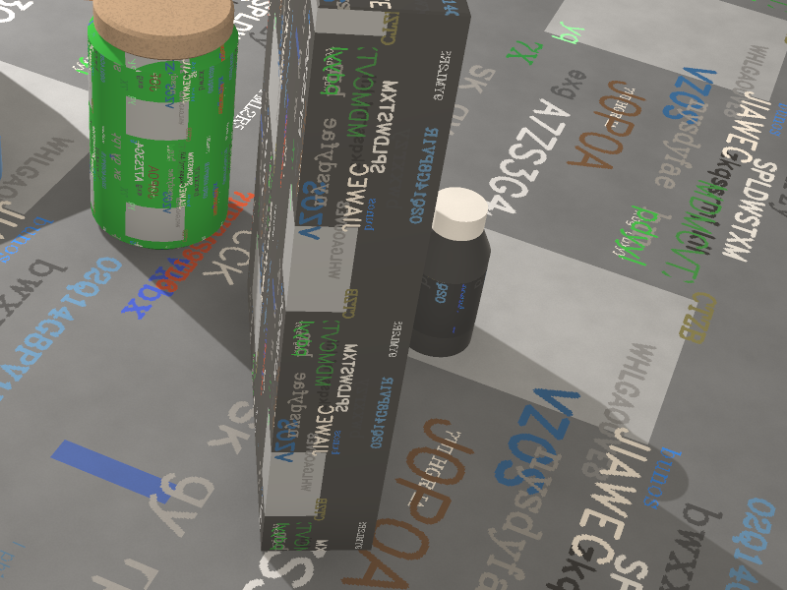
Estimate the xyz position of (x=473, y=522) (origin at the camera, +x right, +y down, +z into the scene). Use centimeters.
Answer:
(4.0, 11.5, 69.9)

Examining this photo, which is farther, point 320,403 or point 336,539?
point 336,539

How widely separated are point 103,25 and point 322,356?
10.15 inches

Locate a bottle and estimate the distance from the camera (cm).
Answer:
(452,274), 74.5 cm

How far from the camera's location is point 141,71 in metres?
0.736

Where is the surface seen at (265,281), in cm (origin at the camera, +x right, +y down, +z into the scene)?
(-6.2, -0.6, 67.7)

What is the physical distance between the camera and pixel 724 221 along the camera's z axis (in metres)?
0.918

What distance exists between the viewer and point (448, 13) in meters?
0.481

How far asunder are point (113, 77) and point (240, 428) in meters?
0.200

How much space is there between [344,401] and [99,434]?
6.66 inches

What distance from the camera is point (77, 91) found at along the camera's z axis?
935 millimetres

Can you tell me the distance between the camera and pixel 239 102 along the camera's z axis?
95.0 cm

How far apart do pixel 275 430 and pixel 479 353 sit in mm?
209

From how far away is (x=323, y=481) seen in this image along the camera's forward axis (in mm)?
639

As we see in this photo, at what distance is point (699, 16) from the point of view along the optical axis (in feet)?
3.691

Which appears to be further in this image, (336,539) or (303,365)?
(336,539)

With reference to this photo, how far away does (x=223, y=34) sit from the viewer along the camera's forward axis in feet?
2.456
